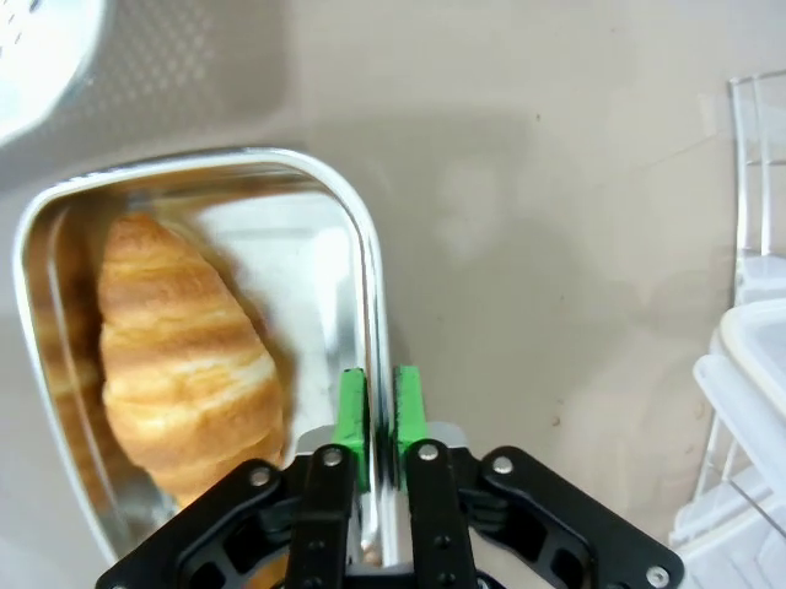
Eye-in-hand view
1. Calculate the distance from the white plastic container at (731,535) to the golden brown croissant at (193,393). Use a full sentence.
The white plastic container at (731,535) and the golden brown croissant at (193,393) are 0.248 metres apart.
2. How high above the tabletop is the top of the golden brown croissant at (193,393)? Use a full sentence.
Measured up from the tabletop, the highest point of the golden brown croissant at (193,393) is at 0.048 metres.
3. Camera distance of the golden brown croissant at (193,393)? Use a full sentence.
In this image, the depth of the golden brown croissant at (193,393) is roughly 0.134 metres.
